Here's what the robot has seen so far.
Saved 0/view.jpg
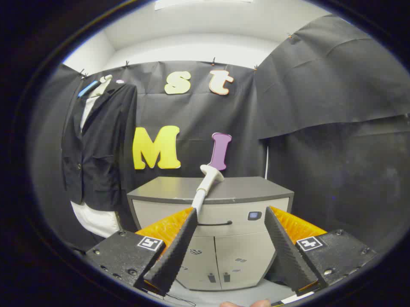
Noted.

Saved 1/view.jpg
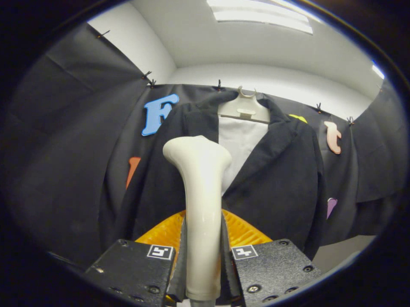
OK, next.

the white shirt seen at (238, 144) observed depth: 10 inches
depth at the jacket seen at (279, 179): 8 inches
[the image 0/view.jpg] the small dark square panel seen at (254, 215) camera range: 14 inches
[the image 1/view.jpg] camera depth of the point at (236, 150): 10 inches
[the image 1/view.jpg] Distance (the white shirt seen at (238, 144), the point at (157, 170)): 7 inches
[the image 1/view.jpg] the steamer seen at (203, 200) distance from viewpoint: 4 inches
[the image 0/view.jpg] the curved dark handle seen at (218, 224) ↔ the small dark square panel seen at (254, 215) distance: 4 inches
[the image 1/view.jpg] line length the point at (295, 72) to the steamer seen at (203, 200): 83 inches
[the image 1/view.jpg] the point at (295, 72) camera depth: 48 inches
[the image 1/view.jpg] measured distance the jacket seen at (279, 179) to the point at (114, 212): 35 inches
